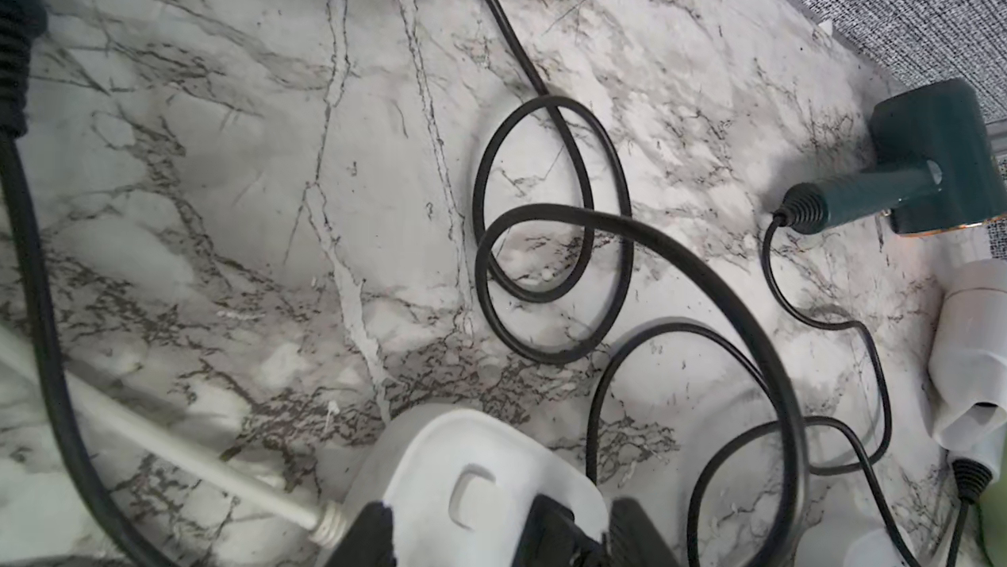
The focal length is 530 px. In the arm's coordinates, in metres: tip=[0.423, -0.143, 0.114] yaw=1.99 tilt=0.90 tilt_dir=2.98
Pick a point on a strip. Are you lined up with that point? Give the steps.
Strip: at (450, 445)
Where the gripper would land if lowered straight down: (380, 477)
Error right in the picture ~ 0.017 m
Error up in the picture ~ 0.007 m
Picture right, in the arm's axes = (cos(yaw), sin(yaw)) = (cos(1.99), sin(1.99)) = (-0.407, 0.913)
Picture up, in the arm's axes = (-sin(yaw), cos(yaw)) = (-0.913, -0.407)
Move = error right * picture right + error up * picture up = 0.017 * (-0.407, 0.913) + 0.007 * (-0.913, -0.407) = (-0.013, 0.013) m
New position = tip + move = (0.423, -0.143) + (-0.013, 0.013) = (0.410, -0.130) m
Length of the move = sqrt((-0.013)**2 + 0.013**2) = 0.018 m
Lined up (within 0.02 m)? 0.018 < 0.02, so yes
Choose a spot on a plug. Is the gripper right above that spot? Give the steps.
Plug: at (557, 549)
Where the gripper would land if lowered straight down: (380, 477)
Error right in the picture ~ 0.043 m
Error up in the picture ~ -0.018 m
Picture right, in the arm's axes = (cos(yaw), sin(yaw)) = (cos(1.99), sin(1.99)) = (-0.407, 0.913)
Picture up, in the arm's axes = (-sin(yaw), cos(yaw)) = (-0.913, -0.407)
Move = error right * picture right + error up * picture up = 0.043 * (-0.407, 0.913) + (-0.018) * (-0.913, -0.407) = (-0.001, 0.047) m
New position = tip + move = (0.423, -0.143) + (-0.001, 0.047) = (0.422, -0.096) m
Length of the move = sqrt((-0.001)**2 + 0.047**2) = 0.047 m
Lined up (within 0.02 m)? 0.047 >= 0.02, so no
